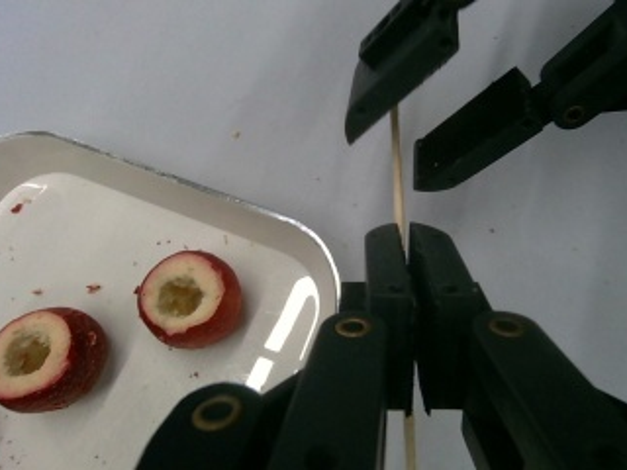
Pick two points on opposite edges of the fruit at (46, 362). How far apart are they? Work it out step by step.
Actual size ~ 2.9 cm
Opposite edges: (46, 310), (46, 410)
Apparent size = 410 - 310 = 100 px
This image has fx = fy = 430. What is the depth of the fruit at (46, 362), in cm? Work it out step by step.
Depth = focal length * actual size / apparent size = 430 * 2.9 / 100 = 12.5 cm
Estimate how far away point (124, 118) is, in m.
0.179
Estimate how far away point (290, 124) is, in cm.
17.6
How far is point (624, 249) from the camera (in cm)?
15.5
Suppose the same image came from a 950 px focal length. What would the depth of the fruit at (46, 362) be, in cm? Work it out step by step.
Depth = focal length * actual size / apparent size = 950 * 2.9 / 100 = 27.6 cm
